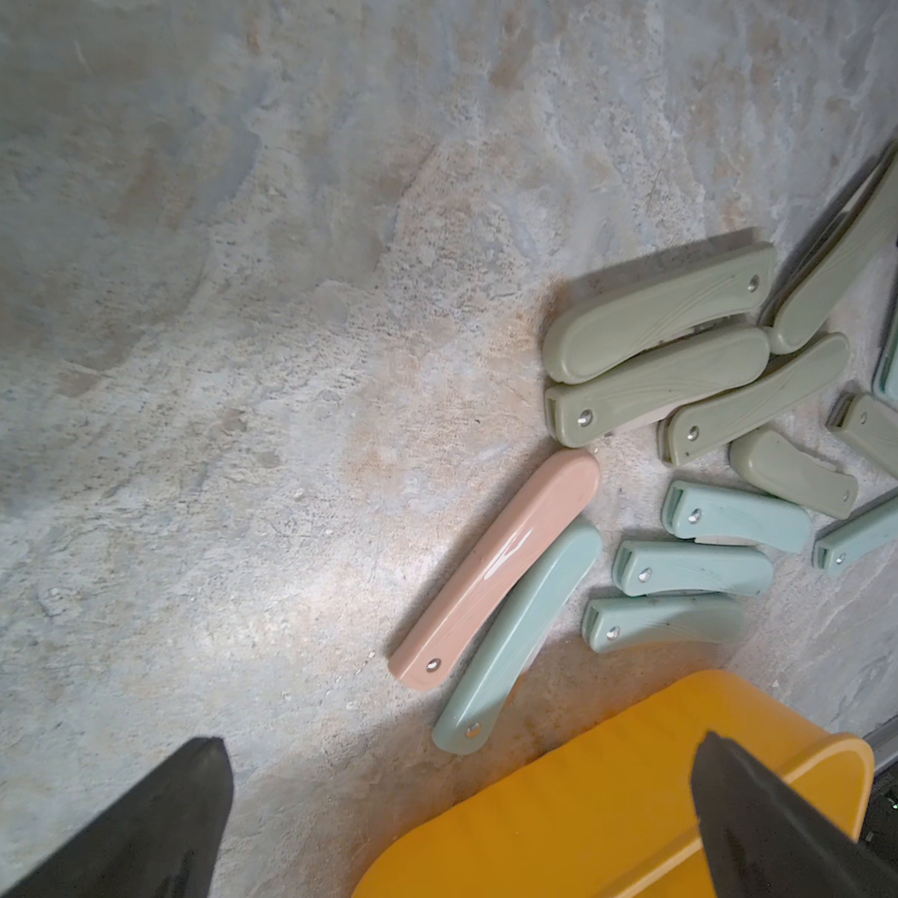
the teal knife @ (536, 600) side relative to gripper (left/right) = right
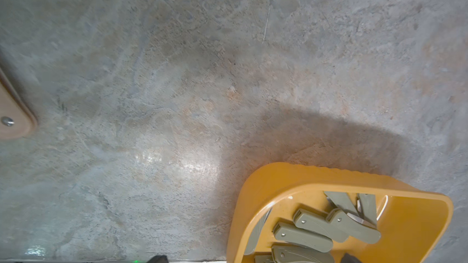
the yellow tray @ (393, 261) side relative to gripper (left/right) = right
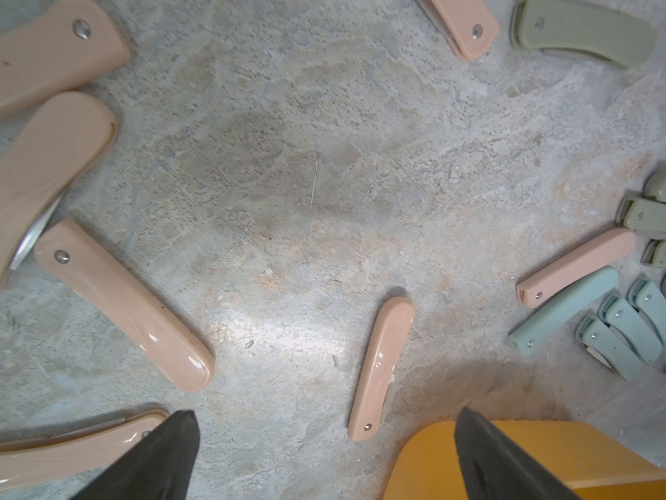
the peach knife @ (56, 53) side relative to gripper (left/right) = left
